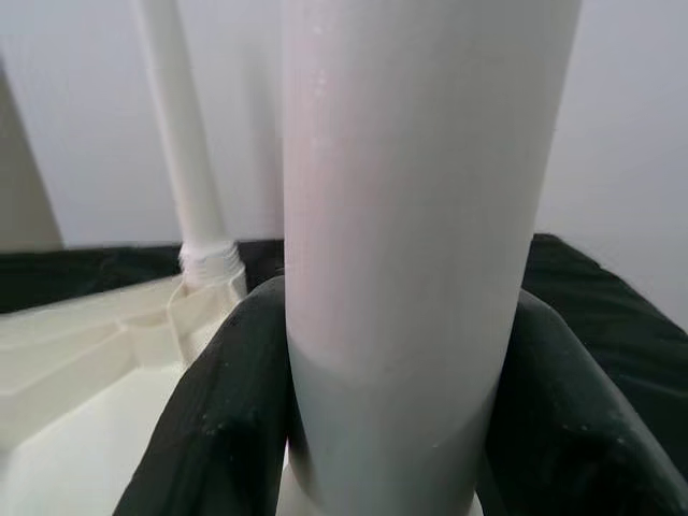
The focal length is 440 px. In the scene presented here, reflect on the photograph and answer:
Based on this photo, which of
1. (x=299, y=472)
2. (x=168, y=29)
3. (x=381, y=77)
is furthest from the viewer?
(x=168, y=29)

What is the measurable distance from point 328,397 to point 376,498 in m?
0.018

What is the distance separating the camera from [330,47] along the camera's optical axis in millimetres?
52

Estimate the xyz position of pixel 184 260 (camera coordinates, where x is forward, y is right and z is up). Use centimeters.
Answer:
(35.7, -13.3, -0.6)

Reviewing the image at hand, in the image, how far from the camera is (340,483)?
0.066 m

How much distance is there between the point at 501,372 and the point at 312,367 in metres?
0.029

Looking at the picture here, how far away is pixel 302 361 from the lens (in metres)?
0.064

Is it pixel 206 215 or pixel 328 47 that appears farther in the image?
pixel 206 215

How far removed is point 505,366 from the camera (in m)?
0.066

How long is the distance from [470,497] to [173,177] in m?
0.326

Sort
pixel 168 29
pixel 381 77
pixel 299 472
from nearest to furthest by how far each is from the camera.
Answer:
pixel 381 77 < pixel 299 472 < pixel 168 29

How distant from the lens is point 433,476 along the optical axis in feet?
0.214

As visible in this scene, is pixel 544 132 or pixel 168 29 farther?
pixel 168 29

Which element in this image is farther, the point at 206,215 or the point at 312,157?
the point at 206,215

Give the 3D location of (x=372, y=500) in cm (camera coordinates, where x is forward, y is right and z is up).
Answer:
(6.6, 0.4, -3.8)

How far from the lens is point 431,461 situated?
0.209 ft

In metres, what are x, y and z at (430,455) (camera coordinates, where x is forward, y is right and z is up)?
(0.063, 0.012, -0.029)

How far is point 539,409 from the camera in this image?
58 millimetres

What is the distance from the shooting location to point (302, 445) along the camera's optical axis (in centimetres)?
6.9

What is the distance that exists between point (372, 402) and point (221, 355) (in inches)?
0.89

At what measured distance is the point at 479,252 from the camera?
0.182 ft

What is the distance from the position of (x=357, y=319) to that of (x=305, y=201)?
0.017 meters
